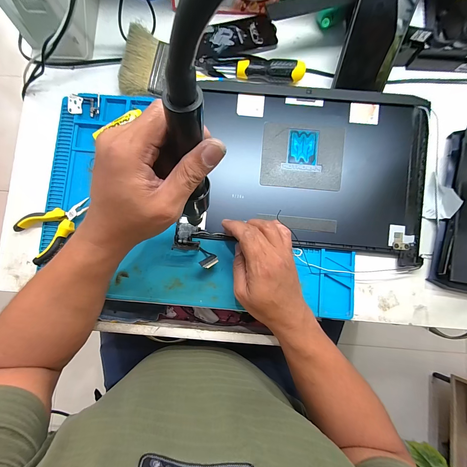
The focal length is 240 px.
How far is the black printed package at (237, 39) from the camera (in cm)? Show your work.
Opposite edges: (198, 46), (276, 30)
Actual size ≈ 13.1 cm
Size in pixels = √((276 − 198)² + (46 − 30)²) = 80 px
Distance = focal length × actual size ÷ size in pixels = 240 × 13.1 ÷ 80 = 39.3 cm
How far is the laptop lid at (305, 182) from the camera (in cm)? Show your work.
Opposite edges: (211, 174), (425, 174)
Actual size ≈ 32.5 cm
Size in pixels = 425 − 211 = 214 px
Distance = focal length × actual size ÷ size in pixels = 240 × 32.5 ÷ 214 = 36.4 cm
